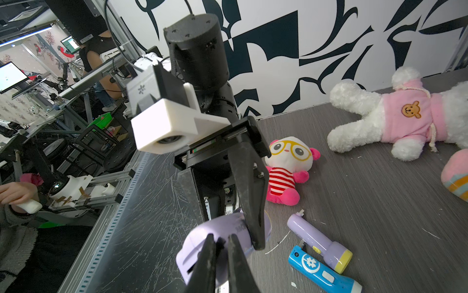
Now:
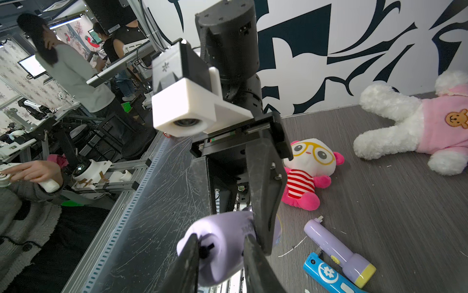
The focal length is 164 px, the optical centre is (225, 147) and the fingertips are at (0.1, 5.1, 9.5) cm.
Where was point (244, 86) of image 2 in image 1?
[217, 95]
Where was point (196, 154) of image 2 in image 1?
[181, 167]
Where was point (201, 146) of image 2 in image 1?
[185, 158]
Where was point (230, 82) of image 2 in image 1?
[204, 93]
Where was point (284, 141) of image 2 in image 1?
[261, 141]
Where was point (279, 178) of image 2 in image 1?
[262, 176]
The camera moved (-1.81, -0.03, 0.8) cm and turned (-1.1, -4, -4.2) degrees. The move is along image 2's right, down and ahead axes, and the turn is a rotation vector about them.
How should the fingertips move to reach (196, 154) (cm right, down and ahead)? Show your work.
Match in image 1: (181, 167)
Lens distortion: small
Without the rotation = (181, 167) rotated by (1.1, 4, 4.2) degrees = (192, 161)
Shift in y = 161 - 154 = 7 px, too small to triangulate
Estimated depth ≈ 19.0 cm
Right of the camera = (x - centre x) · depth / focal length = (196 - 225) · 19.0 / 164 = -3.4 cm
Down from the camera = (y - centre y) · depth / focal length = (154 - 147) · 19.0 / 164 = 0.8 cm
Offset = (right, down, depth) - fingertips = (-3.4, 0.8, 19.0) - (0.1, 5.1, 9.5) = (-3.5, -4.3, 9.5) cm
Between the fingers? no
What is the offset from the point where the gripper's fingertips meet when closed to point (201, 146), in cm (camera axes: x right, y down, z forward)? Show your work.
Match in image 1: (185, 158)
Lens distortion: small
Without the rotation = (185, 158) rotated by (1.1, 4, 4.2) degrees = (196, 152)
Shift in y = 152 - 146 = 6 px, too small to triangulate
Estimated depth ≈ 18.6 cm
Right of the camera = (x - centre x) · depth / focal length = (201 - 225) · 18.6 / 164 = -2.7 cm
Down from the camera = (y - centre y) · depth / focal length = (146 - 147) · 18.6 / 164 = -0.1 cm
Offset = (right, down, depth) - fingertips = (-2.7, -0.1, 18.6) - (0.1, 5.1, 9.5) = (-2.8, -5.2, 9.1) cm
Between the fingers? no
